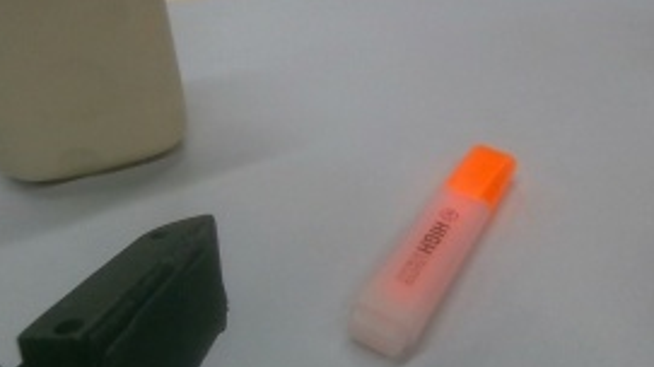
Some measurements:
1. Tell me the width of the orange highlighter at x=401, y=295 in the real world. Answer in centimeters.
I'd put it at 2.4 centimeters.
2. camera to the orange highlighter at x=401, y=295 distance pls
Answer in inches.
Around 7.1 inches.
